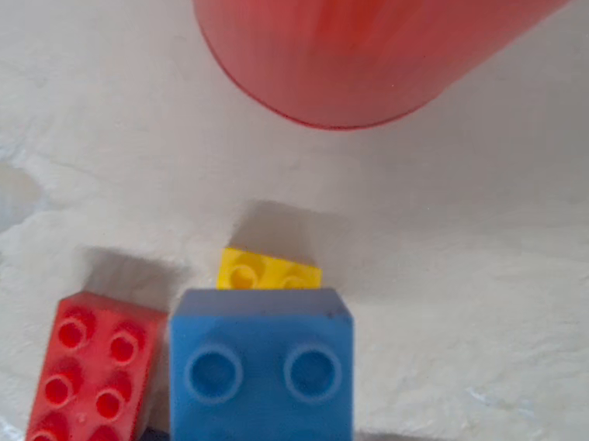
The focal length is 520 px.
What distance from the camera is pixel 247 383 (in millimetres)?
91

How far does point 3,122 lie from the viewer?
17.9cm

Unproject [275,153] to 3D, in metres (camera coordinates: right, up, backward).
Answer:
(-0.007, 0.022, -0.184)

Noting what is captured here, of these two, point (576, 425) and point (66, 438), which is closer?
point (66, 438)

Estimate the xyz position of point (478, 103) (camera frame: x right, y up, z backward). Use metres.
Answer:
(0.065, 0.039, -0.189)

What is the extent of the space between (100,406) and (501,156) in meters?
0.15

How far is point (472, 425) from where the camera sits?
18.9cm

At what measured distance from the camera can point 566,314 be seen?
191 millimetres

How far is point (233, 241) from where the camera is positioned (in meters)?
0.18

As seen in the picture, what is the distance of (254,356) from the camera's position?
9.1cm

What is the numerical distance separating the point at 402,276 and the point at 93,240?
0.11 meters

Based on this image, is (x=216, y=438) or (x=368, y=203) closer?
(x=216, y=438)

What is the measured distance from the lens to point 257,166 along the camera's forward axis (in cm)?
18.4

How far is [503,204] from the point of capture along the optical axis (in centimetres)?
19.0

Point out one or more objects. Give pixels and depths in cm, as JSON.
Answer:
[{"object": "long light-blue brick", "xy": [261, 370], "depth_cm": 9.1}]

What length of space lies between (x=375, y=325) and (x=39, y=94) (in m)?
0.14

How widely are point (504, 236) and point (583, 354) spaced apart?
0.155 ft

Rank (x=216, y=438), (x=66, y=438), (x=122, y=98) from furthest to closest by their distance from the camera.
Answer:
(x=122, y=98) → (x=66, y=438) → (x=216, y=438)
